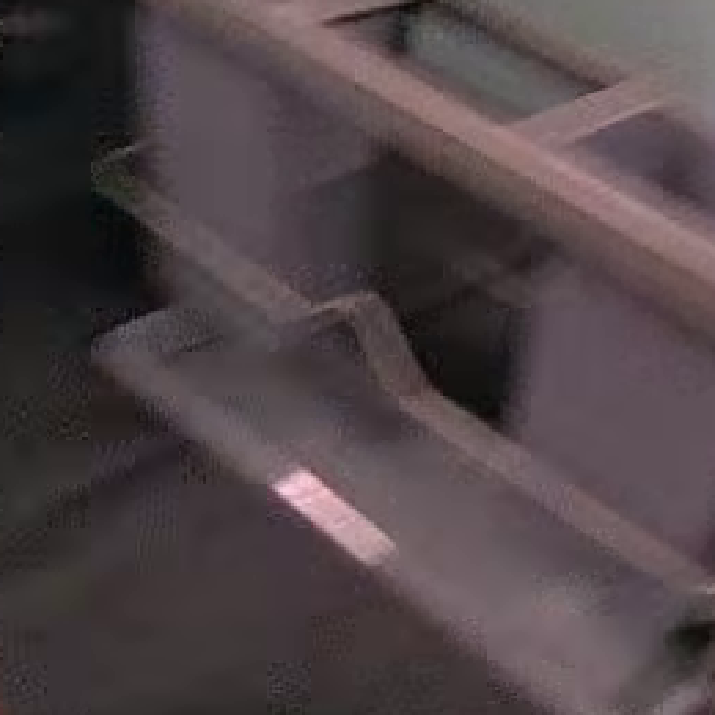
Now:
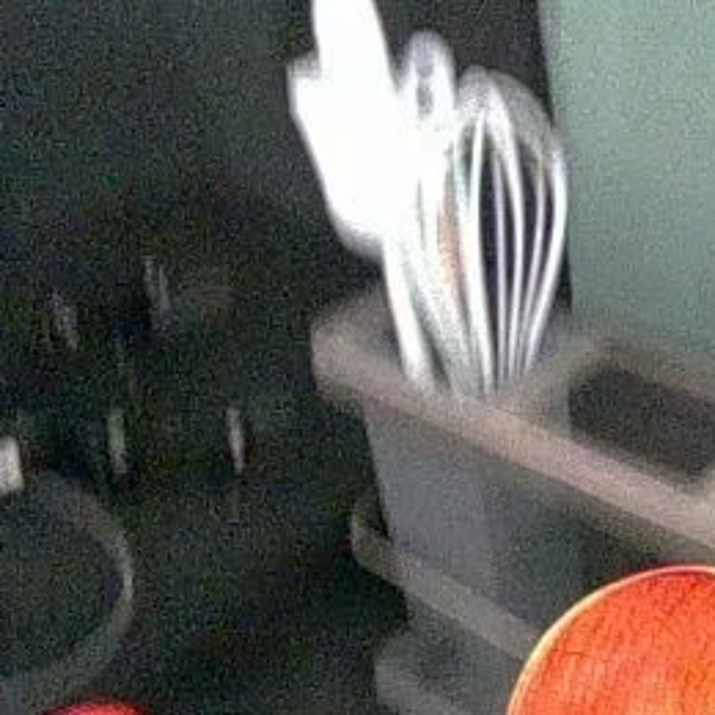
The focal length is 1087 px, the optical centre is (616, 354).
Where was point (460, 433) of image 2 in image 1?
[256, 21]
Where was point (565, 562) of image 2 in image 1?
[348, 246]
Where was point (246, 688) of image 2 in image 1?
out of view
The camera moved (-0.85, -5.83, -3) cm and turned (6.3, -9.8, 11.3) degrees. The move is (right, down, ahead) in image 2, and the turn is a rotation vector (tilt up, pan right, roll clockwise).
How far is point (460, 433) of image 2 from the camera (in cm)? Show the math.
Match in image 1: (256, 21)
Lens distortion: small
With the camera's turn undone = (256, 21) rotated by (-6.3, 9.8, -11.3) degrees = (416, 212)
Disparity in y = 212 - 433 = -221 px
Pixels from centre = 212 - 354 = -142 px
Depth = (focal length * move down - pixels from centre * move ahead) / disparity = (1087 * (-5.83) - (-142) * (-3)) / (-221) = (-6337.21 - 426) / (-221) = -6763.21 / (-221) = 30.6 cm
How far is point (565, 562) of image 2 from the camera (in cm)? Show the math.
Match in image 1: (348, 246)
Lens distortion: small
With the camera's turn undone = (348, 246) rotated by (-6.3, 9.8, -11.3) degrees = (535, 402)
Disparity in y = 402 - 562 = -160 px
Pixels from centre = 402 - 354 = 48 px
Depth = (focal length * move down - pixels from centre * move ahead) / disparity = (1087 * (-5.83) - 48 * (-3)) / (-160) = (-6337.21 - (-144)) / (-160) = -6193.21 / (-160) = 38.7 cm
